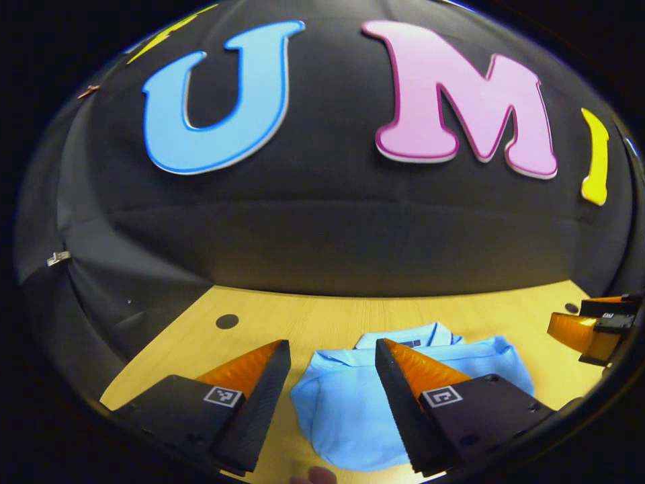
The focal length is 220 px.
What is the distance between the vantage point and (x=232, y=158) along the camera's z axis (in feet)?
0.932

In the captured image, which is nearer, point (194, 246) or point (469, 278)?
point (469, 278)

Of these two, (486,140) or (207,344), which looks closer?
(486,140)

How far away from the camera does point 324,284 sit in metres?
0.442

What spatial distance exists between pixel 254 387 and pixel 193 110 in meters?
0.403

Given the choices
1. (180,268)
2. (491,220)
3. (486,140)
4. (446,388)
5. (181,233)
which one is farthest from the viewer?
(180,268)

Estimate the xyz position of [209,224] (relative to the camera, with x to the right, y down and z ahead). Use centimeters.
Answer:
(-22.0, -4.0, 37.6)

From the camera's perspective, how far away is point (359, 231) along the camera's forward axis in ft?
1.121

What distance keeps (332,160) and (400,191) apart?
10.9cm

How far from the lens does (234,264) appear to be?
445 mm

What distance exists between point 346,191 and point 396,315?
0.292 meters

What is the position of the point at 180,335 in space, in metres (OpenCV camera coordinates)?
(-0.313, 0.225, 0.351)

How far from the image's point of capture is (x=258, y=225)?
363mm

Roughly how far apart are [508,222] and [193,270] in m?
0.707

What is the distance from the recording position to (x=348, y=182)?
0.294 metres

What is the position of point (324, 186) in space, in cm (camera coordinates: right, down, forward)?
(0.2, -9.1, 30.2)

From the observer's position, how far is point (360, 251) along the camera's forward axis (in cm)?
36.8

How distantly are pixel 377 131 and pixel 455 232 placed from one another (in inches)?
8.67

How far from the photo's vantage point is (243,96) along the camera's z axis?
0.227m

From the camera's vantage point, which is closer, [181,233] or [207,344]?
[207,344]

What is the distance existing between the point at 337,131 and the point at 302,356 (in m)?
0.395

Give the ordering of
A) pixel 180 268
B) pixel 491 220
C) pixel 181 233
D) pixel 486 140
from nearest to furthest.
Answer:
pixel 486 140
pixel 491 220
pixel 181 233
pixel 180 268

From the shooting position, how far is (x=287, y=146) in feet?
0.897
